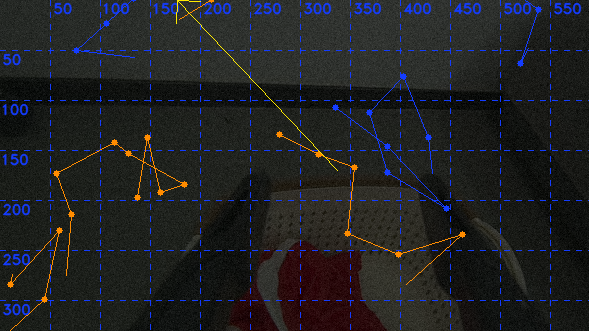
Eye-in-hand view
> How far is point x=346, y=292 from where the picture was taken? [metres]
About 0.422 m.
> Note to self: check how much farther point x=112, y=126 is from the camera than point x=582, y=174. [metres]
About 0.142 m.
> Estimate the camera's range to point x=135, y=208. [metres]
About 0.513 m.
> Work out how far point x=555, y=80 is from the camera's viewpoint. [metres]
About 0.499 m.
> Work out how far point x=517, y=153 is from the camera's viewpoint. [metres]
About 0.653 m.
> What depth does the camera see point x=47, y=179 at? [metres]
About 0.529 m.
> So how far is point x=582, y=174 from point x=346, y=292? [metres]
About 0.362 m.
